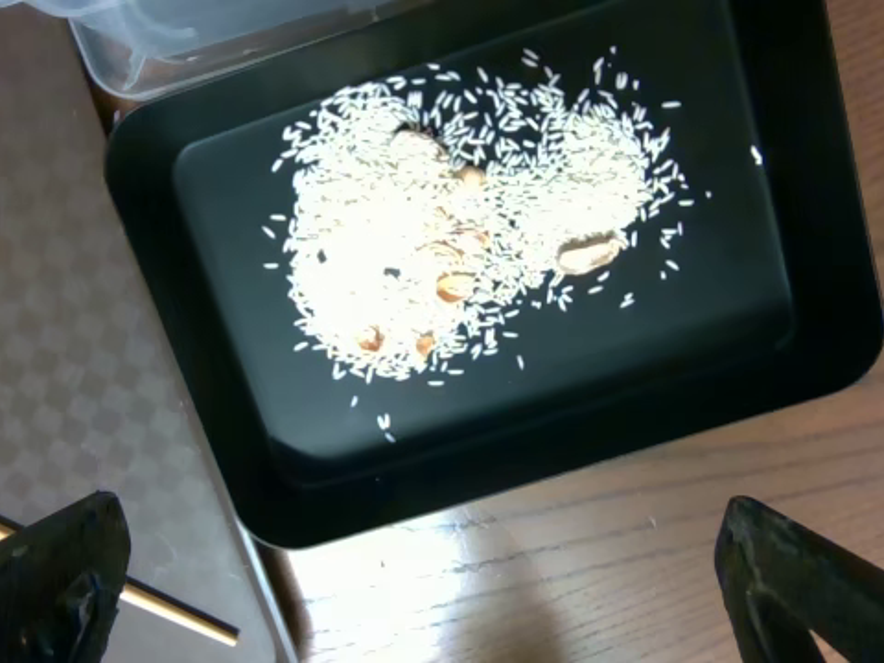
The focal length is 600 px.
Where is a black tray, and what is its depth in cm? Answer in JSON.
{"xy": [744, 337], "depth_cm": 27.2}
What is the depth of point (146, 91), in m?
0.253
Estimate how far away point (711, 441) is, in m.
0.283
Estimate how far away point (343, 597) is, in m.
0.299
